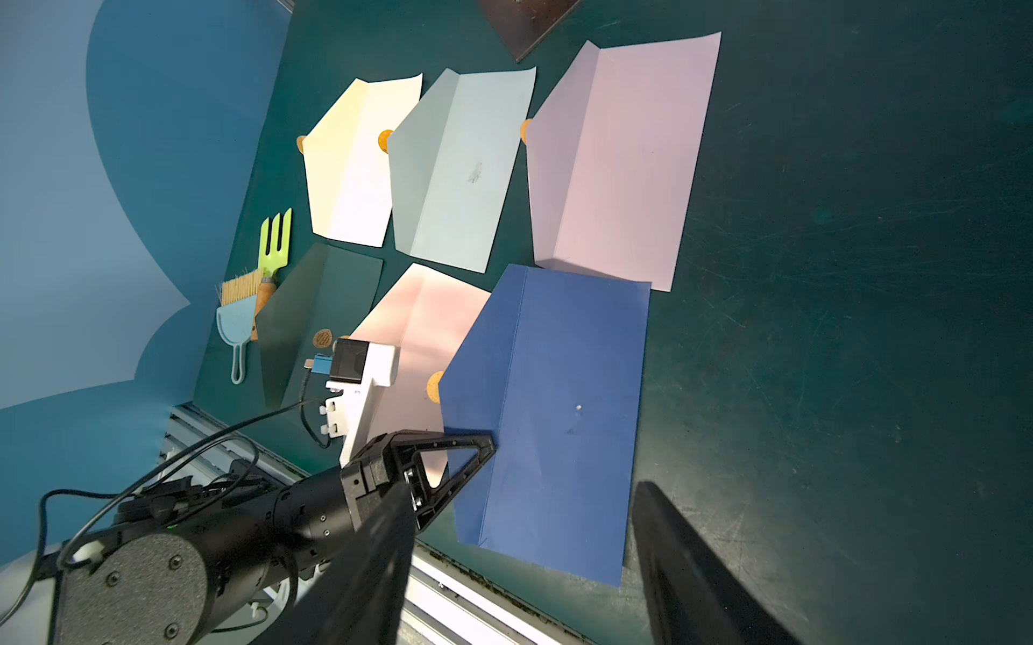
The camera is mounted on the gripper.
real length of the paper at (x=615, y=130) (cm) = 21.8
